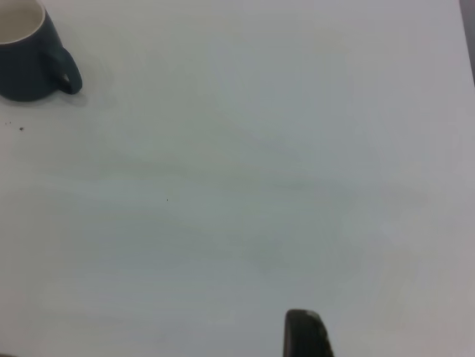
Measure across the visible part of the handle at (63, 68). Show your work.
Real span ~ 5.7 cm
Edge pixels: (54, 47), (74, 93)
Span in pixels = sqrt((74 - 54)**2 + (93 - 47)**2) = 50 px
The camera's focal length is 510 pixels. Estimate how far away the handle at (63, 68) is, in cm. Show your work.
Distance from the camera = focal length * real span / span in pixels = 510 * 5.7 / 50 = 58.1 cm
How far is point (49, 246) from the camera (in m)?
0.501
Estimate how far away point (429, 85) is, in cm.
60.6
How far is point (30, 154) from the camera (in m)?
0.552
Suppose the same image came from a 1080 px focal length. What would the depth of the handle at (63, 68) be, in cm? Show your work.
Distance from the camera = focal length * real span / span in pixels = 1080 * 5.7 / 50 = 123.1 cm
